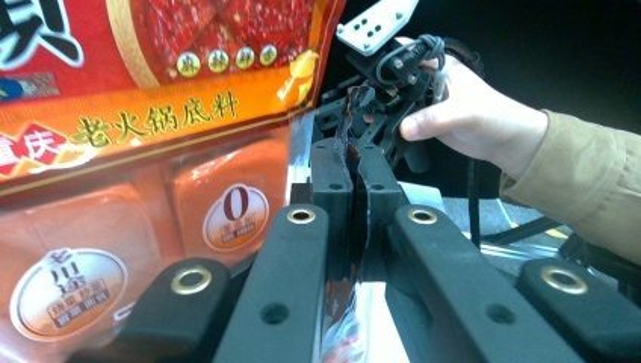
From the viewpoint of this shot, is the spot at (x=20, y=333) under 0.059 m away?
No

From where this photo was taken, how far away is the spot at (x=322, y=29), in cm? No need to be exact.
15 cm

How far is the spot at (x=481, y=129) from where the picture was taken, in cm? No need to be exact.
27 cm

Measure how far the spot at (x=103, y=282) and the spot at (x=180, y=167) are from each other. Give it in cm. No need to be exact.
5 cm

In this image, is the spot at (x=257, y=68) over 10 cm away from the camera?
Yes

